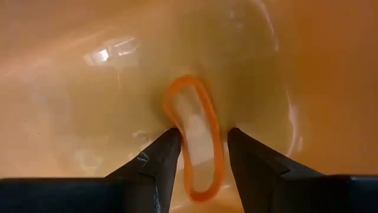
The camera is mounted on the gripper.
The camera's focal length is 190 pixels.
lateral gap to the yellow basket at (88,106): Left 5.9 centimetres
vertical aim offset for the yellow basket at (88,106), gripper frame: Up 2.2 centimetres
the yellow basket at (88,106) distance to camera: 9.4 centimetres
